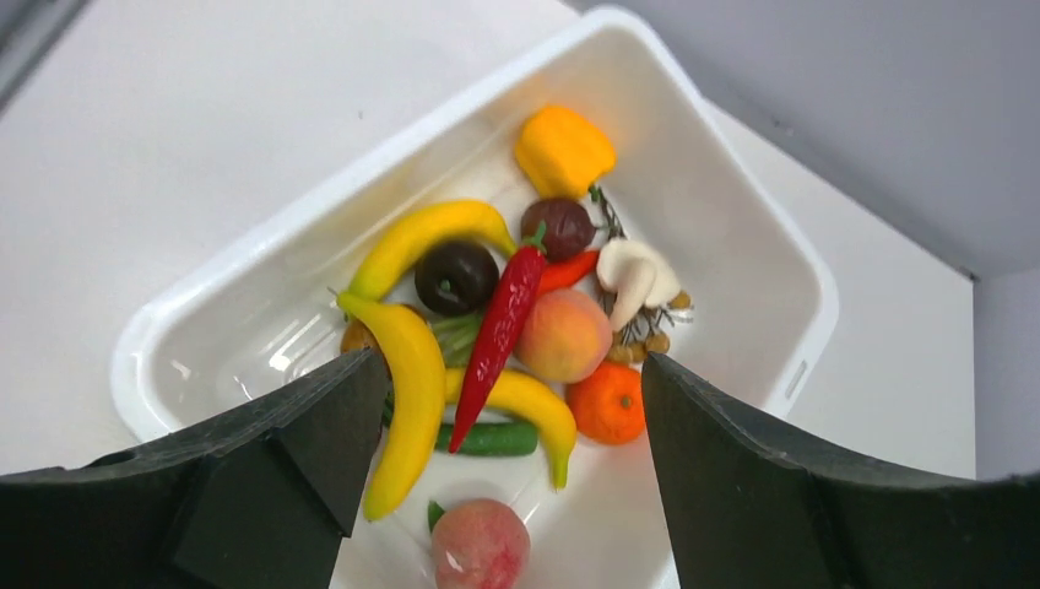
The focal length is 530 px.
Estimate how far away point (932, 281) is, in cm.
78.2
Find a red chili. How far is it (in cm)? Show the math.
Position in the image: (514, 295)
Opposite edges: (448, 443), (545, 226)
Apparent size = sqrt((545 - 448)^2 + (443 - 226)^2) = 238 px
Physical size ≈ 19.4 cm
Distance = focal length * physical size / apparent size = 530 * 19.4 / 238 = 43.2 cm
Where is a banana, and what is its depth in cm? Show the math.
Position in the image: (406, 340)
Opposite edges: (387, 304), (410, 489)
Apparent size = sqrt((410 - 387)^2 + (489 - 304)^2) = 186 px
Physical size ≈ 12.8 cm
Distance = focal length * physical size / apparent size = 530 * 12.8 / 186 = 36.5 cm
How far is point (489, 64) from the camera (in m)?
0.518
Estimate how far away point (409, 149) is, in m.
0.309
